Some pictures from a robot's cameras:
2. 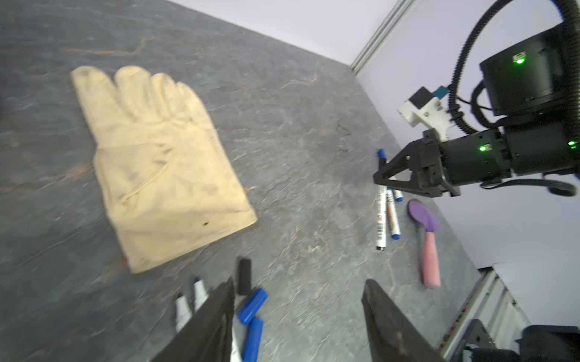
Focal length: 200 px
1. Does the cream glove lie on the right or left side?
left
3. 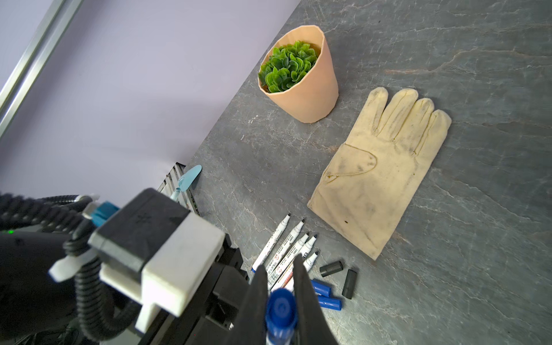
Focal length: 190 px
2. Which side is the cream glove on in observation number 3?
right
